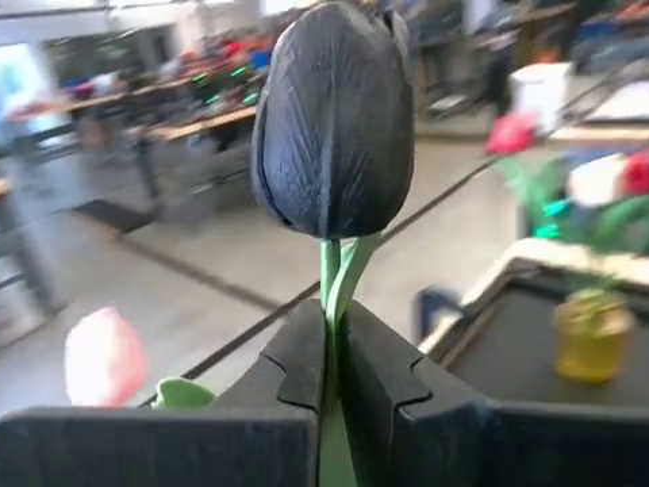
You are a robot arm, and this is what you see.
If you measured from the camera, would the dark tulip seen at (327,122) or the point at (91,357) be closer?
Options: the dark tulip seen at (327,122) | the point at (91,357)
Answer:
the dark tulip seen at (327,122)
What's the distance from my viewpoint to the point at (143,198)?
Options: 4.51 metres | 2.12 metres
Answer:
4.51 metres
Compare the depth of the point at (143,172) and the point at (471,91). Which is farther?
Options: the point at (471,91) | the point at (143,172)
Answer:
the point at (471,91)
distance camera the point at (345,158)
Options: 0.05 metres | 0.27 metres | 0.15 metres | 0.09 metres
Answer:
0.09 metres
How far back from the lens is the point at (594,242)?
Options: 0.44 metres | 0.80 metres
Answer:
0.44 metres
Not the pixel distance, the real one: how far is the point at (384,107) from the dark tulip seen at (327,122) in metres?
Answer:
0.01 metres.
How far does the point at (471,91) sit from the point at (91,357)?
Options: 3.44 metres | 5.71 metres | 9.47 metres
Answer:
5.71 metres
